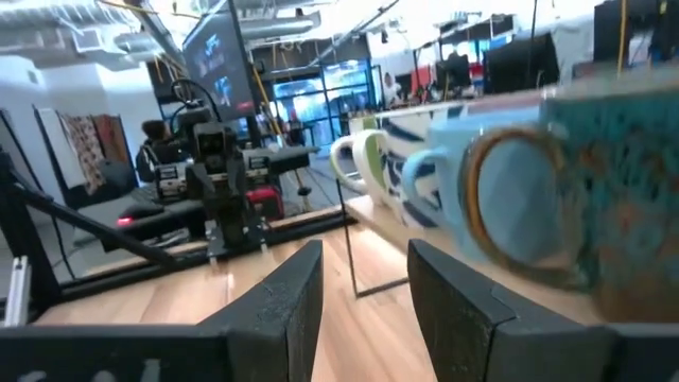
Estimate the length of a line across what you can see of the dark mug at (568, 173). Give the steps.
Physical size ~ 8.4 cm
Endpoints: (568, 91), (568, 289)
Apparent size = 289 - 91 = 198 px
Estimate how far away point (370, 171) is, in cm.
31.1
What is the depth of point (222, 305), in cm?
54.3
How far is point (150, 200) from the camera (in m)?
1.10
